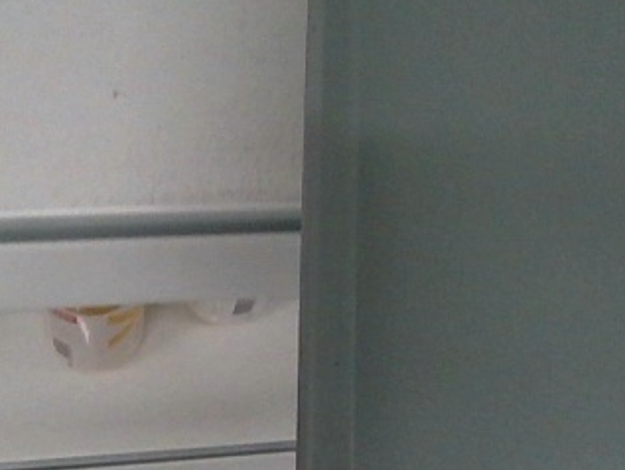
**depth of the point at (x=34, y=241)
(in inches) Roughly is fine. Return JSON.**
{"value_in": 9}

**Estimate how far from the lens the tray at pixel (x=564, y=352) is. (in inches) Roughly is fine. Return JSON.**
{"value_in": 5}

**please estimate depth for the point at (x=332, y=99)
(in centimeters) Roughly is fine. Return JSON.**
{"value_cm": 12}

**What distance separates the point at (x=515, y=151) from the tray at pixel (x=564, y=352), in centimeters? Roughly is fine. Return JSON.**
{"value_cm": 3}

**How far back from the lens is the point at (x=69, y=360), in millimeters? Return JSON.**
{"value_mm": 498}

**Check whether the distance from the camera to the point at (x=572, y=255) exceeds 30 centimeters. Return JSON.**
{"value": false}

